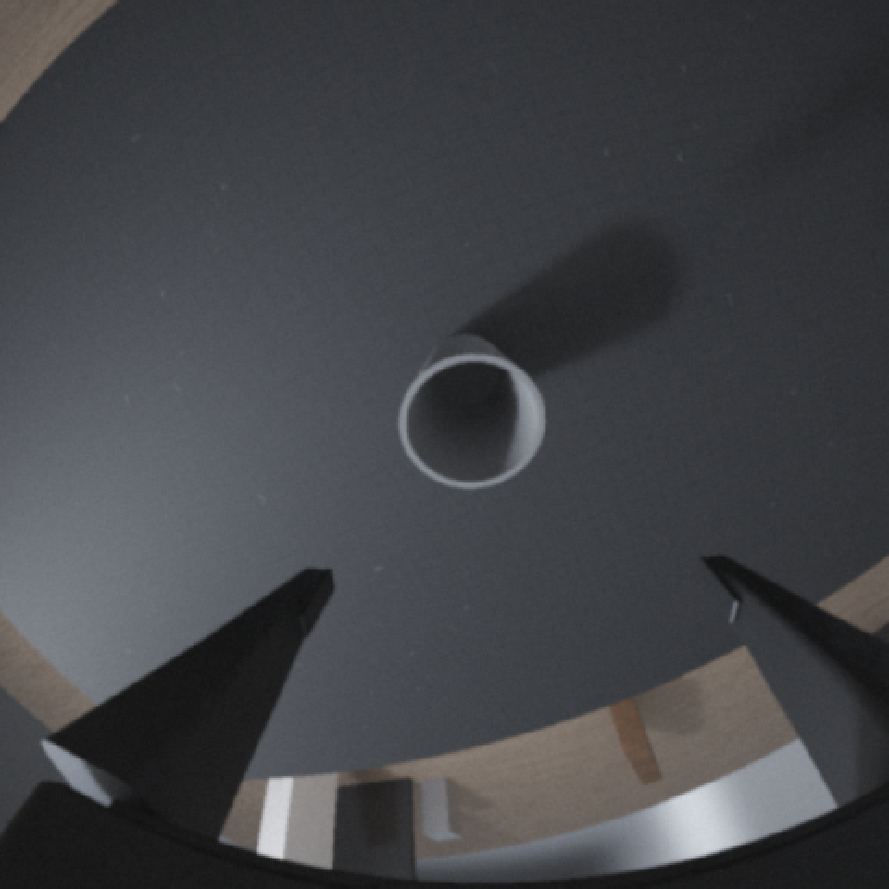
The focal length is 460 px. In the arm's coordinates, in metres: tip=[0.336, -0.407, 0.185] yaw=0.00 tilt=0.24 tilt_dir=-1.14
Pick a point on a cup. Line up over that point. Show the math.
Cup: at (471, 415)
Spot straight below the gripper: (474, 378)
Offset right in the image ≈ -0.003 m
Offset up in the image ≈ -0.018 m
Image right, in the arm's axes = (cos(yaw), sin(yaw)) = (cos(0.00), sin(0.00)) = (1.000, 0.000)
Image up, in the arm's axes = (-sin(yaw), cos(yaw)) = (0.000, 1.000)
Move = offset right × image right + offset up × image up = -0.003 × (1.000, 0.000) + (-0.018) × (0.000, 1.000) = (-0.003, -0.018) m
Target = tip + move = (0.336, -0.407) + (-0.003, -0.018) = (0.333, -0.425) m
Distance to move = √((-0.003)² + (-0.018)²) = 0.018 m
Lined up before moving (within 0.02 m)? 0.018 < 0.02, so yes
